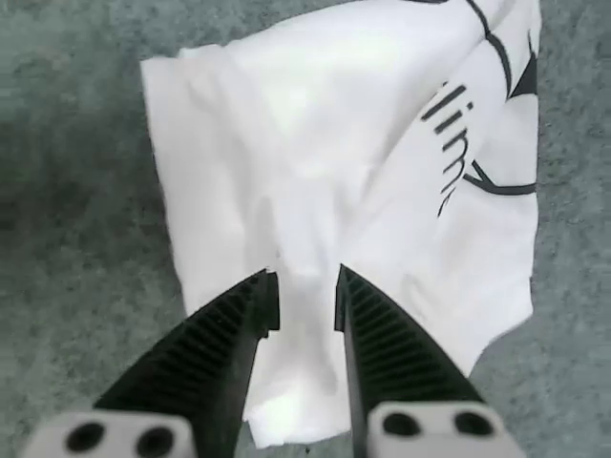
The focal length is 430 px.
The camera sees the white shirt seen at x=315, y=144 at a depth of 15.7 cm.
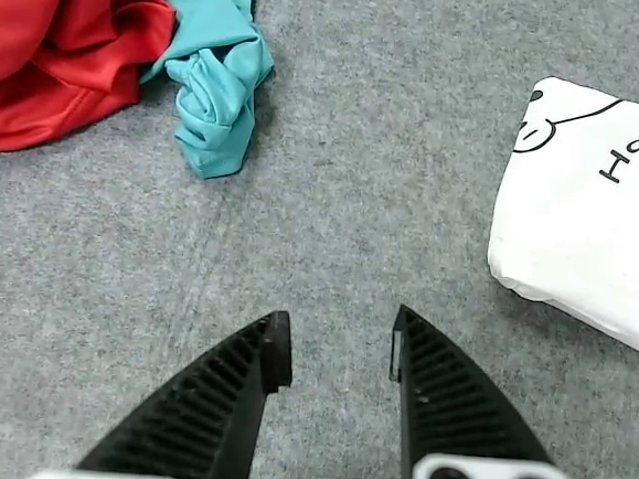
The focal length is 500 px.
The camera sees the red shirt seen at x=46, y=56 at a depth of 29.4 cm.
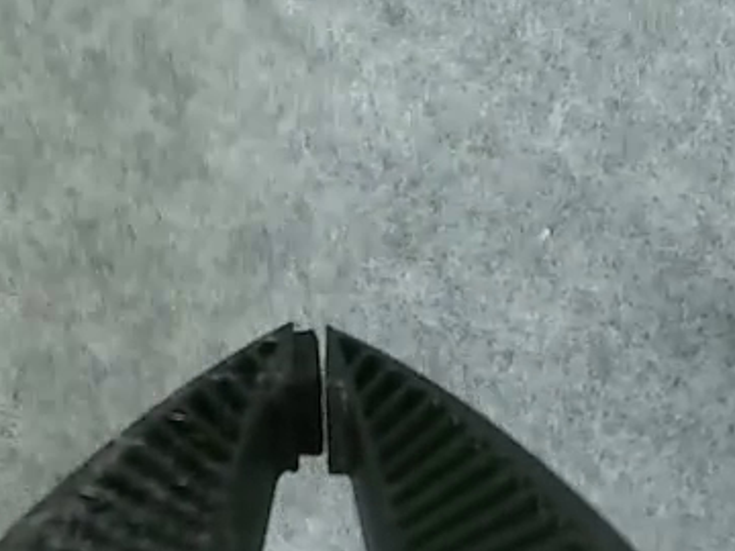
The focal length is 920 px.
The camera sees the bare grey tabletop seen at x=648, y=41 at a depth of 21.4 cm.
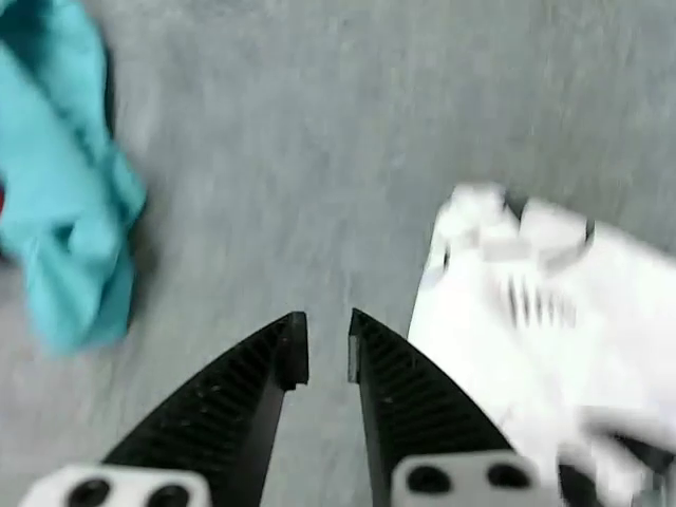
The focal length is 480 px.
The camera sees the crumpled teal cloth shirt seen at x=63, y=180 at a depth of 22.2 cm.
